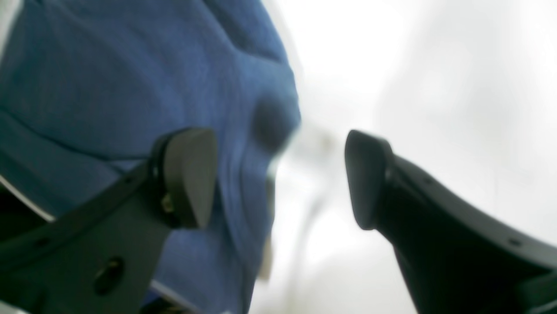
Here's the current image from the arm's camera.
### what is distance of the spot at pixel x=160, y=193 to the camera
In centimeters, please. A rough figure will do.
Estimated at 8 cm.

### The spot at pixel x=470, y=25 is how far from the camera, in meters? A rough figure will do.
Roughly 0.17 m.

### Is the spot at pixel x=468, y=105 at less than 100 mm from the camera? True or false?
False.

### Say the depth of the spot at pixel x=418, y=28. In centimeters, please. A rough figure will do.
19 cm or so.

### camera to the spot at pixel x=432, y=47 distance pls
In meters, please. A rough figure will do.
Depth: 0.18 m.

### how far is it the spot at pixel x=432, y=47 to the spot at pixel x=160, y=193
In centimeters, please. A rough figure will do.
They're about 21 cm apart.

